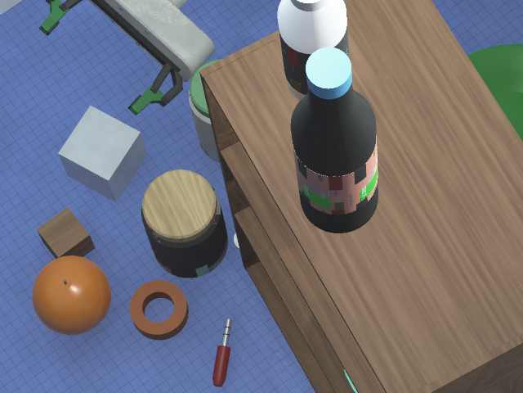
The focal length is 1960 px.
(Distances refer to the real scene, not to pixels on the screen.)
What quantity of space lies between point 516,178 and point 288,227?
23.9 centimetres

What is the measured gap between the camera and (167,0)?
1.961 metres

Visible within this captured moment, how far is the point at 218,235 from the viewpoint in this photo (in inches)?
75.50

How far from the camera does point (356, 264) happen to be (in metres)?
1.482

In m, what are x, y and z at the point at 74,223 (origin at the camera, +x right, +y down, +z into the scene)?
(-0.187, 0.027, 1.966)

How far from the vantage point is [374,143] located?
54.53 inches

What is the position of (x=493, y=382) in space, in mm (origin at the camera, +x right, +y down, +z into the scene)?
(179, 143, 1512)

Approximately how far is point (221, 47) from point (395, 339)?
0.680 m

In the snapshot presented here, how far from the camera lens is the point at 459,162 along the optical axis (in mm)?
1507

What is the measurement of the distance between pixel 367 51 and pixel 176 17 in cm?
45.0

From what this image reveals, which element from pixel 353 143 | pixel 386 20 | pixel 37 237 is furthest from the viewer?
pixel 37 237

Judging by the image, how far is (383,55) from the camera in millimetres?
1545

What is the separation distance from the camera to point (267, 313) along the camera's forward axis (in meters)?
1.958

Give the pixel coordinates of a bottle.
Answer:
(335, 146)

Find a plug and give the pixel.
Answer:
[222,357]

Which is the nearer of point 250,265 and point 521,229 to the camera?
point 521,229

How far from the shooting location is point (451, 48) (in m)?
1.543

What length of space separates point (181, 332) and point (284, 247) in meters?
0.333
